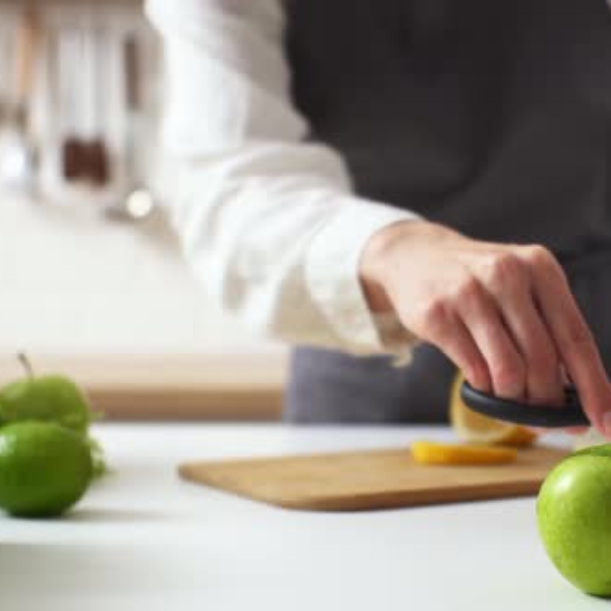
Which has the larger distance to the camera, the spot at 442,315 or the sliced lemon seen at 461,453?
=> sliced lemon seen at 461,453
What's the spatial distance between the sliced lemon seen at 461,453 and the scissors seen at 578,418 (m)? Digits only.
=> 0.22
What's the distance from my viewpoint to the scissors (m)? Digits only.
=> 1.09
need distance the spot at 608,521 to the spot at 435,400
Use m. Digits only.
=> 0.64
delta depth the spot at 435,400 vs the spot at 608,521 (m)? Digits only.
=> 0.63
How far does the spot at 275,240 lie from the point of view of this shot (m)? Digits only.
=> 1.33
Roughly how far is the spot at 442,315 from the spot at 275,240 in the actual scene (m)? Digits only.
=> 0.25
